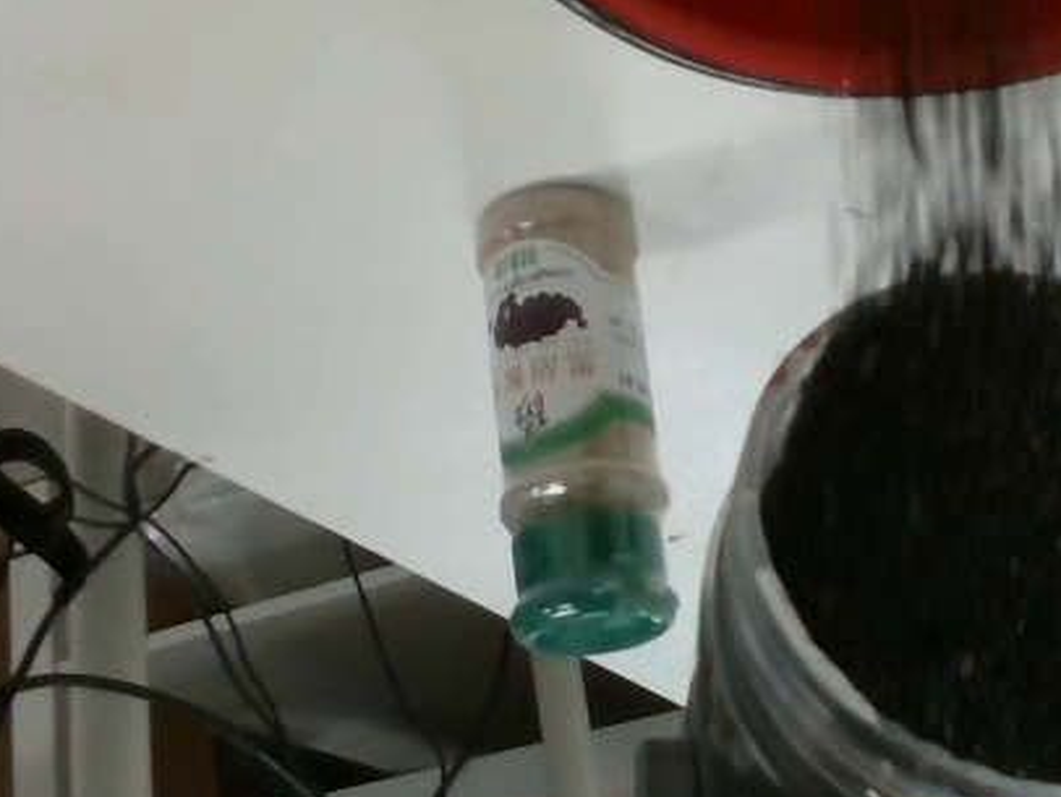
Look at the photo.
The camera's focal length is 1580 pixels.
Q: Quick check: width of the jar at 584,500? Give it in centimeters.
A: 3.4 cm
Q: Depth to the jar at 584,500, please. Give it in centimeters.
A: 33.8 cm
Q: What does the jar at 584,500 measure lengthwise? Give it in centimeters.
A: 10.8 cm
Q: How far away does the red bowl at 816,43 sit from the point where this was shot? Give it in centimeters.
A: 24.2 cm
